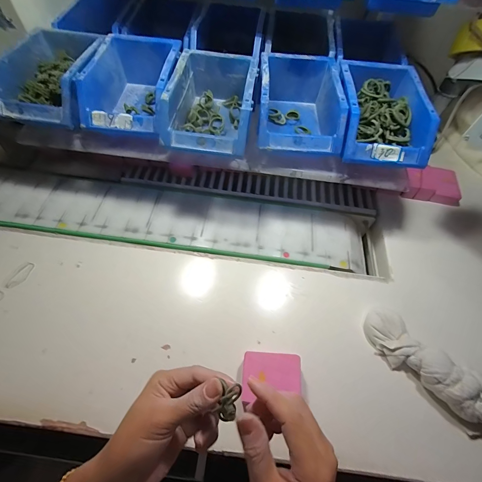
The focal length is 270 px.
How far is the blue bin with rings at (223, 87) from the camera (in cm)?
42.5
